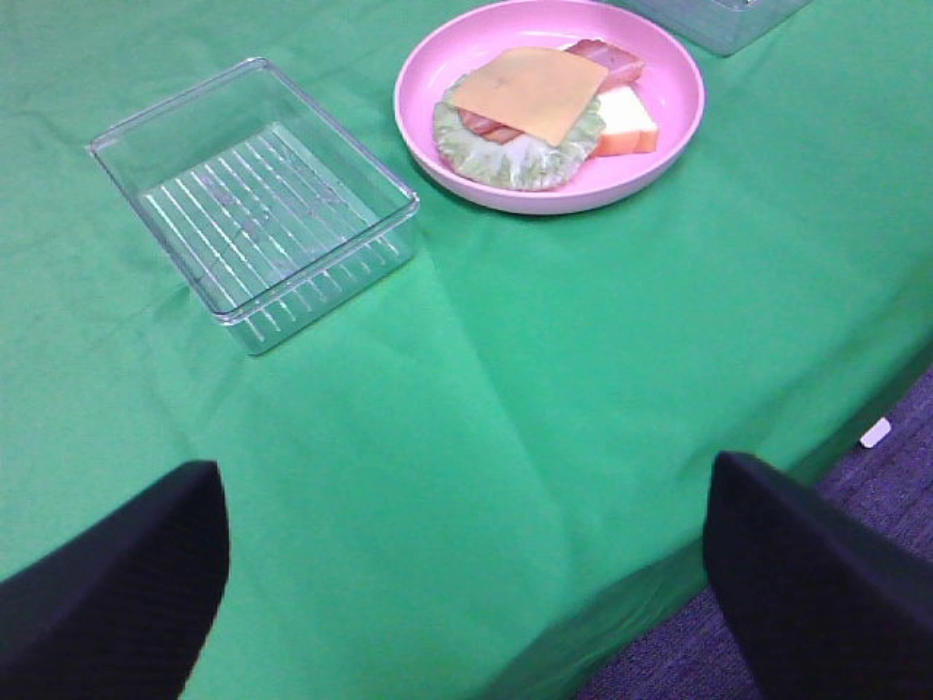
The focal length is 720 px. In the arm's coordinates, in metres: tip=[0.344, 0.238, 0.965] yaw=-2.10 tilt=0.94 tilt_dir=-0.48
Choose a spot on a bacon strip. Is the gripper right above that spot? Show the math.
Bacon strip: at (623, 64)
Spot straight below the gripper: (487, 682)
Gap right in the image ~ 0.100 m
Gap up in the image ~ 0.383 m
Image right, in the arm's axes = (cos(yaw), sin(yaw)) = (cos(-2.10), sin(-2.10)) = (-0.505, -0.863)
Image up, in the arm's axes = (-sin(yaw), cos(yaw)) = (0.863, -0.505)
Move = gap right * image right + gap up * image up = 0.100 * (-0.505, -0.863) + 0.383 * (0.863, -0.505) = (0.280, -0.280) m
New position = tip + move = (0.344, 0.238) + (0.280, -0.280) = (0.624, -0.042) m
Distance to move = sqrt(0.280**2 + (-0.280)**2) = 0.396 m
Lined up (within 0.02 m)? 0.396 >= 0.02, so no
